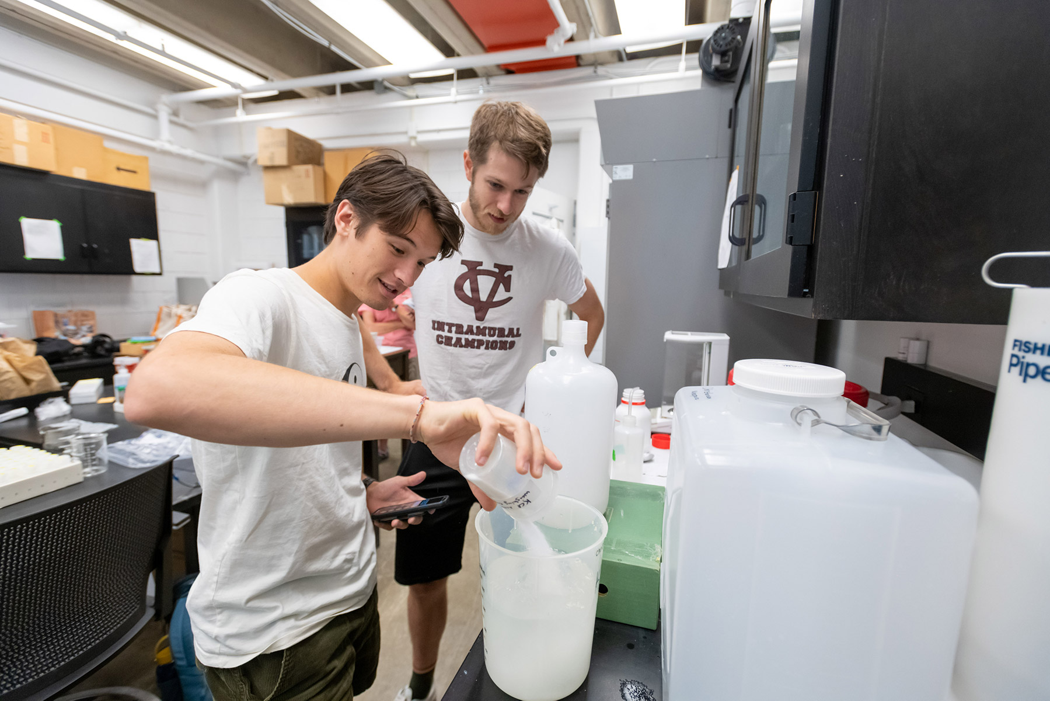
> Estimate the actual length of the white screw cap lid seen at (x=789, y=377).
roughly 14.2 cm
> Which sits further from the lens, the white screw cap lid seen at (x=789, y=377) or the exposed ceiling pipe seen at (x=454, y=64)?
the exposed ceiling pipe
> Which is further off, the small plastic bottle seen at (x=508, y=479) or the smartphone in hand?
the smartphone in hand
